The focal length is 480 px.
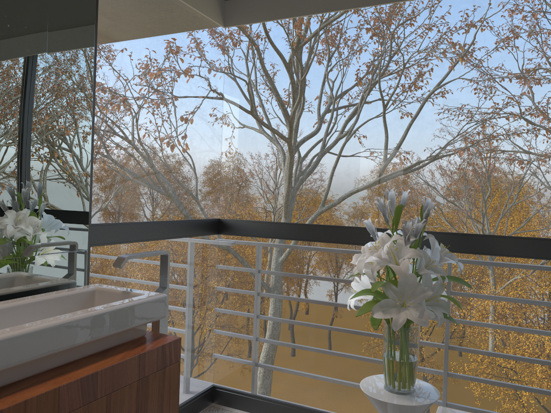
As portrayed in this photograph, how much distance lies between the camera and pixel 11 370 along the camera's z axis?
1.23m

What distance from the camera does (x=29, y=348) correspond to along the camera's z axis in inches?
48.1

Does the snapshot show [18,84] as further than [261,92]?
No

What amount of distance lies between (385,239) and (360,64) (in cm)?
332

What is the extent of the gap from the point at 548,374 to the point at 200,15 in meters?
28.0

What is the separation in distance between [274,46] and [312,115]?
10581 mm

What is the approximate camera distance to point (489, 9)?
13.4ft

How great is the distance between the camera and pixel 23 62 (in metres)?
1.60

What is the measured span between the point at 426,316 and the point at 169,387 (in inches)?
36.6

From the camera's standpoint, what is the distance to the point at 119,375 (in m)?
1.43

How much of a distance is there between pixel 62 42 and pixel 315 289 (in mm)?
3472

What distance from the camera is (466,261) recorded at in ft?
18.1

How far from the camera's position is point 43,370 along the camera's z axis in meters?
1.32

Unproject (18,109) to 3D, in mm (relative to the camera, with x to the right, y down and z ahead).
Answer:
(-855, -307, 1585)

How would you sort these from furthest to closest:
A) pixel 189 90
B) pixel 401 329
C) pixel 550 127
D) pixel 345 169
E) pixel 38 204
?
pixel 550 127 → pixel 189 90 → pixel 345 169 → pixel 401 329 → pixel 38 204

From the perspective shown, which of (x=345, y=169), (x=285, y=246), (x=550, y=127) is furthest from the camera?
(x=550, y=127)

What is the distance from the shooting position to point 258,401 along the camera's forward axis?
105 inches

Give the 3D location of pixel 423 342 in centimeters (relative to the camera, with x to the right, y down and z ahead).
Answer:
(175, 167, 566)

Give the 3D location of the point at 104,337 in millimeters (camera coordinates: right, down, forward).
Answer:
(-542, 433, 1515)

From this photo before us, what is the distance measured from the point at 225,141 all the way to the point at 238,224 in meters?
2.90

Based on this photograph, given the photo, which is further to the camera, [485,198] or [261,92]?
[485,198]

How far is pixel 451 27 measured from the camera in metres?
4.34

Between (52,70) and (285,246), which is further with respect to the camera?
(285,246)
